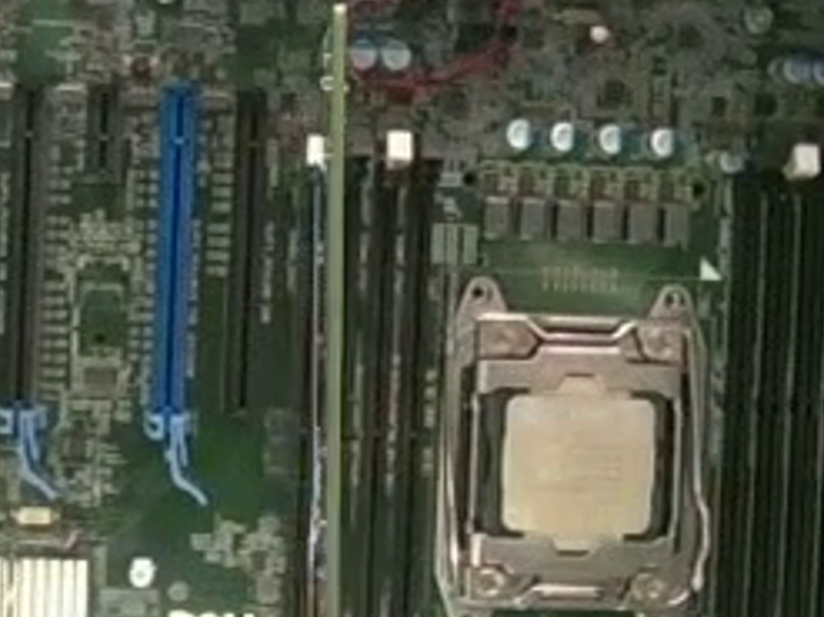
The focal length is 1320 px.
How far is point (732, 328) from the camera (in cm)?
37.8
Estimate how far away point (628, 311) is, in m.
0.378
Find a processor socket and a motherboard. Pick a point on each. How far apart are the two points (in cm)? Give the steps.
Processor socket: at (575, 508), depth ≈ 37.1 cm
Motherboard: at (375, 285), depth ≈ 37.2 cm
Gap in the image plane ≈ 8.5 cm
Depth gap = 37.2 - 37.1 = 0.1 cm
Straight-line distance = √(gap in the image plane² + depth gap²) = √(8.5² + 0.1²) = 8.5 cm
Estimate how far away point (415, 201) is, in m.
0.371
